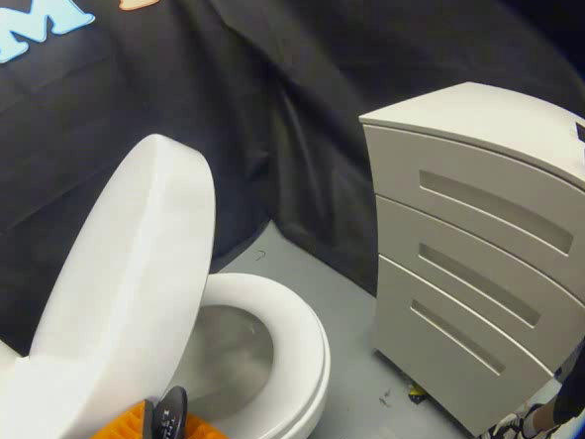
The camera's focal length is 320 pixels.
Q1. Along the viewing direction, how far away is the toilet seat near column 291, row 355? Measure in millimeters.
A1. I'd estimate 334mm.

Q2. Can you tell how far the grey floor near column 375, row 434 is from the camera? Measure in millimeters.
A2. The camera is 571mm from the grey floor near column 375, row 434.

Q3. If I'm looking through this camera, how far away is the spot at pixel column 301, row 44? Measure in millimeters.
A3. About 894mm from the camera.

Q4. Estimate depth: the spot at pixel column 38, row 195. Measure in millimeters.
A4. I'd estimate 777mm.

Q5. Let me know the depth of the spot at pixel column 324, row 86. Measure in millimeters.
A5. The camera is 951mm from the spot at pixel column 324, row 86.

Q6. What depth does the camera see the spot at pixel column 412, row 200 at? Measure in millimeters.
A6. It's about 462mm away.

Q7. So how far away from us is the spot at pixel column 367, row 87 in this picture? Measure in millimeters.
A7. Somewhere near 838mm.

